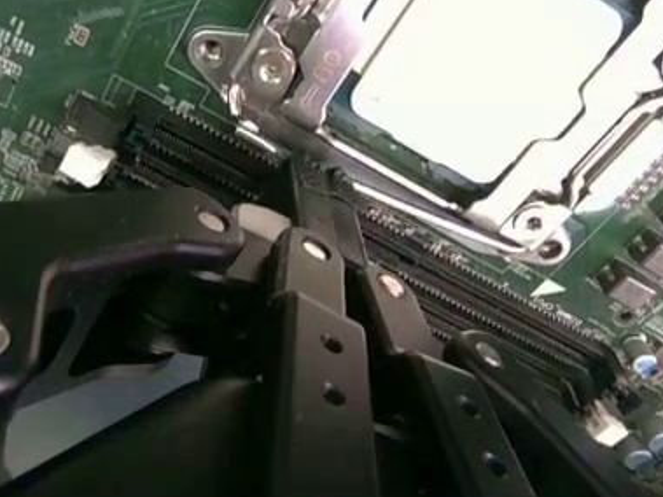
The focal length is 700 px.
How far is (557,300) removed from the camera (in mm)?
184

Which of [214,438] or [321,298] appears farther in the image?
[321,298]

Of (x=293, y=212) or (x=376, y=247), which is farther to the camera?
(x=376, y=247)

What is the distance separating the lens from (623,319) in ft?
0.619

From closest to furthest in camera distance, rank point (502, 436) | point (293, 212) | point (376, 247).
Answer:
point (502, 436) → point (293, 212) → point (376, 247)

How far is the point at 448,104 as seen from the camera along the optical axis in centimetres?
14.5

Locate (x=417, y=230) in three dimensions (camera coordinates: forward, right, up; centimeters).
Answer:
(17.1, 2.0, 0.4)

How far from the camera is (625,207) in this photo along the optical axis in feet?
0.554

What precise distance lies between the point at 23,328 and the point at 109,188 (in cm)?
9.0

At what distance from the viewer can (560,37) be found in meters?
0.139

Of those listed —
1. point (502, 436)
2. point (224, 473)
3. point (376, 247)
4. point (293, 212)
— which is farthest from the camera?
point (376, 247)

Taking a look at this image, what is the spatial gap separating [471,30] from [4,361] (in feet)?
0.351

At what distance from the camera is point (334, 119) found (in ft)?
0.495

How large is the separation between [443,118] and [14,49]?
9.2cm

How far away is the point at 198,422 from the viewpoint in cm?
7.8

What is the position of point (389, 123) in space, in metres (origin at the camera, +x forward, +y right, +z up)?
(0.146, 0.012, 0.026)

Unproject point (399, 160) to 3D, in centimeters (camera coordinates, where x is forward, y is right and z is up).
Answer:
(15.8, 1.5, 2.0)

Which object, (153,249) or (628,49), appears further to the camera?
(628,49)

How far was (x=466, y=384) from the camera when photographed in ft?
0.334

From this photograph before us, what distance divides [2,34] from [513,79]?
0.348 feet

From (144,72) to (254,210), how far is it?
4.3 cm

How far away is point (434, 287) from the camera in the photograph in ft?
0.585

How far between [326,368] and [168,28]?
3.43 inches
